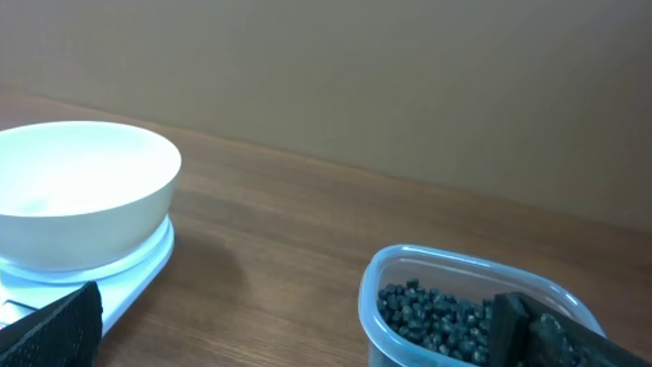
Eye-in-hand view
<question>Which direction, right or left, takes the gripper closer to the bowl @ 56,187?</question>
<answer>Left.</answer>
<question>Would a 0.1 meters advance of the gripper leave its fingertips short of the spot where they're even with the bowl @ 56,187?</question>
<answer>Yes.</answer>
